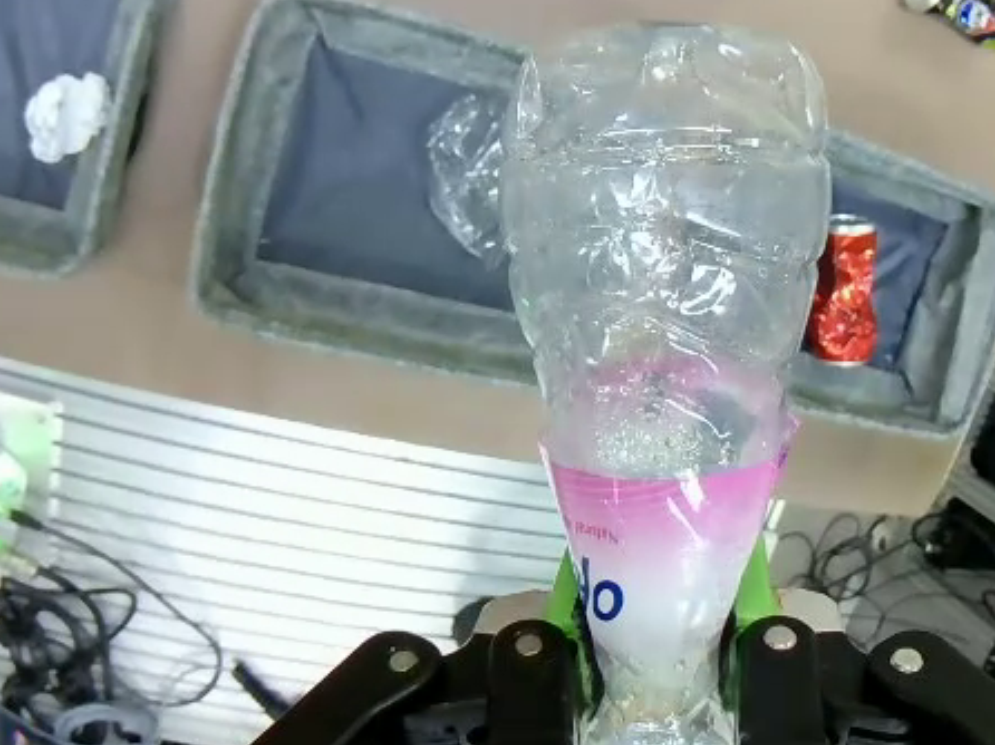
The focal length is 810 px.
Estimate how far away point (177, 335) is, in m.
0.542
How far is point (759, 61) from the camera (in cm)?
11.1
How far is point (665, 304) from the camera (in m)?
0.107
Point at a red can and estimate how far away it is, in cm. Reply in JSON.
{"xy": [844, 320], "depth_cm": 67.2}
